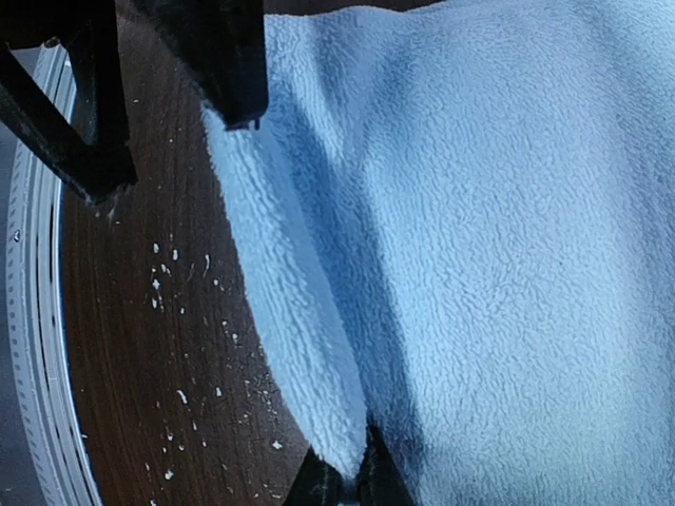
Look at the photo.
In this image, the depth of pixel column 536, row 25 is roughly 7.8 cm.
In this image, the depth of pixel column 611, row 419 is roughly 6.4 cm.
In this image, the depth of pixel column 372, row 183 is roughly 9.5 cm.
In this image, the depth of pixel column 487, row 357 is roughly 8.0 cm.
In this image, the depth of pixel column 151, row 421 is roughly 13.3 cm.
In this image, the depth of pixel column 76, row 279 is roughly 16.5 cm.
